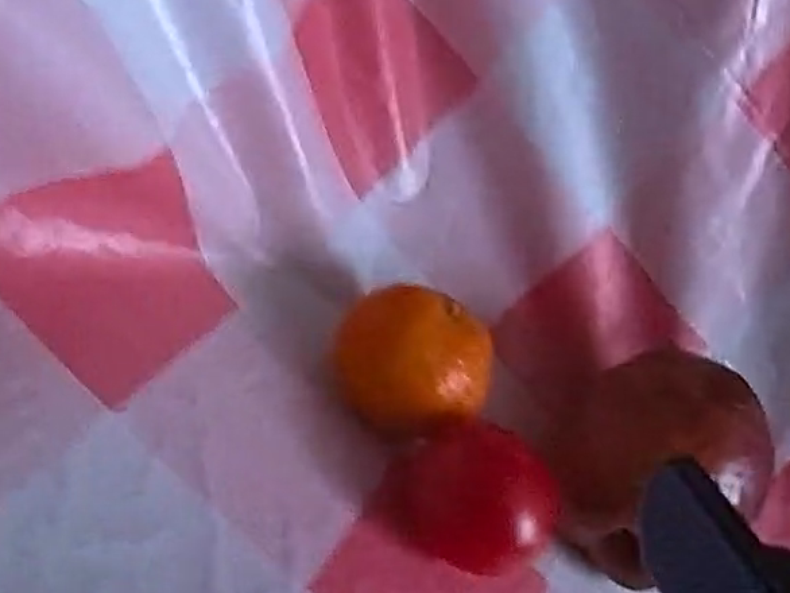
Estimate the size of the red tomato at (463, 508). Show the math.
Real size ≈ 3.5 cm
Edge pixels: (424, 550), (526, 444)
Apparent size = sqrt((526 - 424)^2 + (550 - 444)^2) = 147 px
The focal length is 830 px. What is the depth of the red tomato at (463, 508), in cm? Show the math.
Distance = focal length * real size / apparent size = 830 * 3.5 / 147 = 19.8 cm
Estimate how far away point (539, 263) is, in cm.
24.7
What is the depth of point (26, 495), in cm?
14.8
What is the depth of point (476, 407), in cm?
20.4
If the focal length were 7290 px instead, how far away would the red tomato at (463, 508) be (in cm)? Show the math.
Distance = focal length * real size / apparent size = 7290 * 3.5 / 147 = 173.6 cm
